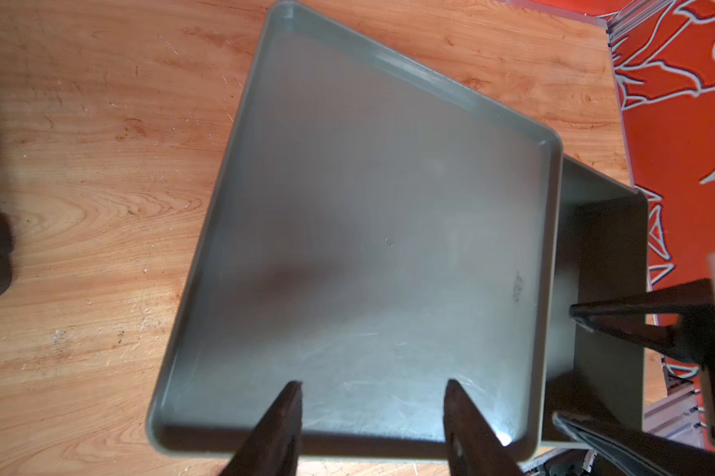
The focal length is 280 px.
The along-axis distance from the fingertips to the metal tray located at [369, 281] works out to 5.9 centimeters.
The lateral and vertical move bringing the gripper in line with the metal tray located at [369, 281] is 0.1 centimeters to the left and 0.3 centimeters up.
